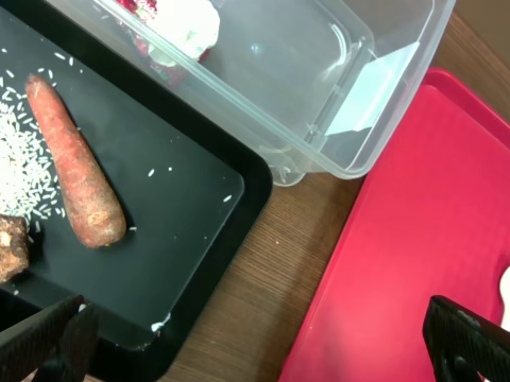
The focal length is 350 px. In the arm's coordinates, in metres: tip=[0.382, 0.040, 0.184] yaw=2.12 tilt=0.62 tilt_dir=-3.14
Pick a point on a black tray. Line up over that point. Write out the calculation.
Black tray: pixel (149, 277)
Spot straight below the gripper: (174, 247)
Error right in the image ≈ -0.019 m
Error up in the image ≈ -0.022 m
Image right, in the arm's axes = (cos(yaw), sin(yaw)) = (cos(2.12), sin(2.12)) = (-0.522, 0.853)
Image up, in the arm's axes = (-sin(yaw), cos(yaw)) = (-0.853, -0.522)
Move = error right × image right + error up × image up = -0.019 × (-0.522, 0.853) + (-0.022) × (-0.853, -0.522) = (0.029, -0.005) m
Goal = tip + move = (0.382, 0.040) + (0.029, -0.005) = (0.411, 0.035) m
Length of the move = √(0.029² + (-0.005)²) = 0.029 m
Already lined up (within 0.02 m)? 0.029 ≥ 0.02, so no
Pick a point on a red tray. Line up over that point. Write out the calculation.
Red tray: pixel (463, 210)
Spot straight below the gripper: (174, 247)
Error right in the image ≈ 0.320 m
Error up in the image ≈ 0.033 m
Image right, in the arm's axes = (cos(yaw), sin(yaw)) = (cos(2.12), sin(2.12)) = (-0.522, 0.853)
Image up, in the arm's axes = (-sin(yaw), cos(yaw)) = (-0.853, -0.522)
Move = error right × image right + error up × image up = 0.320 × (-0.522, 0.853) + 0.033 × (-0.853, -0.522) = (-0.195, 0.256) m
Goal = tip + move = (0.382, 0.040) + (-0.195, 0.256) = (0.187, 0.296) m
Length of the move = √((-0.195)² + 0.256²) = 0.322 m
Already lined up (within 0.02 m)? 0.322 ≥ 0.02, so no
